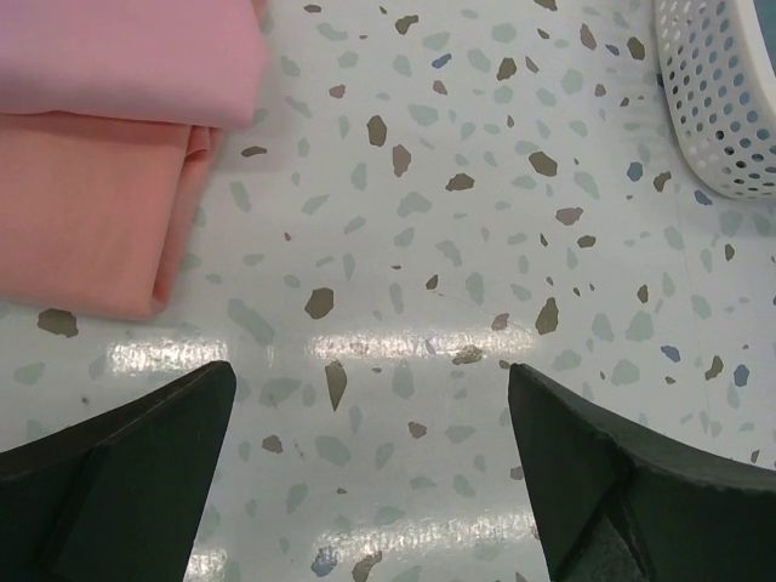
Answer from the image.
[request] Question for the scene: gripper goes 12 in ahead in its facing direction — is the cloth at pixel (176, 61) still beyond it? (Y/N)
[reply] N
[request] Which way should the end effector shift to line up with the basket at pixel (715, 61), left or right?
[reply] Right
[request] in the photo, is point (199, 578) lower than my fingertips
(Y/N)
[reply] Y
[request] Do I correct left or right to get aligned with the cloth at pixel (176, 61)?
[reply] Left
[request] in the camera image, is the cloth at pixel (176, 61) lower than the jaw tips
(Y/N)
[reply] N
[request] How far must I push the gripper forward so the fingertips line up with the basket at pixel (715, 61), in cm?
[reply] About 20.7 cm
